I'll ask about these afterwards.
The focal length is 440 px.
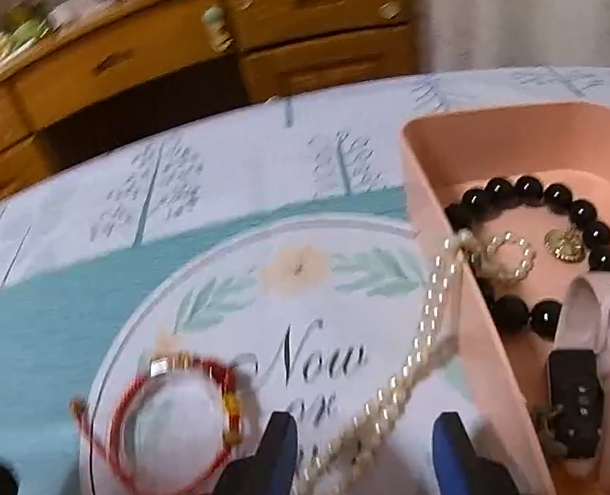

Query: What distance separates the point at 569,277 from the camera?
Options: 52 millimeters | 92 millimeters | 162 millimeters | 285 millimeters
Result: 162 millimeters
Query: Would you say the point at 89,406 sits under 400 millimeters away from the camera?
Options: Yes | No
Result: Yes
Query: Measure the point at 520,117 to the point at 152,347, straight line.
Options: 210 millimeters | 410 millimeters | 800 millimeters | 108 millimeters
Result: 210 millimeters
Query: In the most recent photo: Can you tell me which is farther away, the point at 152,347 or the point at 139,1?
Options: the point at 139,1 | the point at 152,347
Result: the point at 139,1
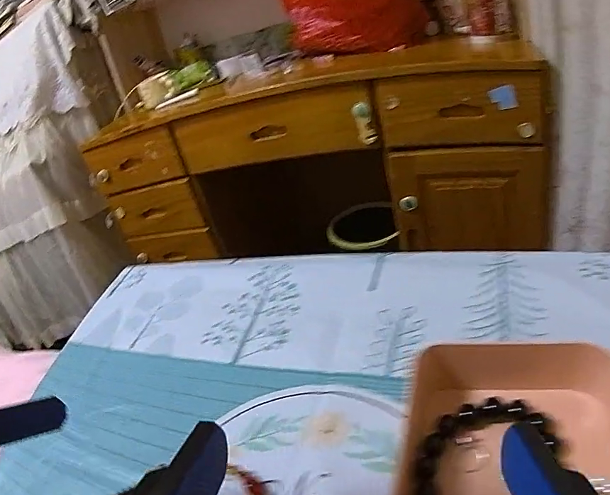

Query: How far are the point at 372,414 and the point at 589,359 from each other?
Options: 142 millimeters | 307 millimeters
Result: 142 millimeters
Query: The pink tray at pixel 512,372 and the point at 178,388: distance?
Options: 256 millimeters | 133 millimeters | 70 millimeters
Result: 256 millimeters
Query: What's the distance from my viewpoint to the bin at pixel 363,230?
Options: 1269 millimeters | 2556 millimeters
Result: 1269 millimeters
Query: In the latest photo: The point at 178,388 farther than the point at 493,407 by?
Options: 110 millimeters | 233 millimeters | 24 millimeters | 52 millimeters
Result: 110 millimeters
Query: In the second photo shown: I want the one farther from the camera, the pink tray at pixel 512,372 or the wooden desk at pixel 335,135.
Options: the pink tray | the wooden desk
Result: the wooden desk
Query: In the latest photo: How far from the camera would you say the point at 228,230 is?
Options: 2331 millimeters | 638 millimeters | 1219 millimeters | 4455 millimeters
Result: 1219 millimeters
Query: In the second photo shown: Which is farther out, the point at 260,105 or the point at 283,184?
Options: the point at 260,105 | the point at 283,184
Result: the point at 283,184
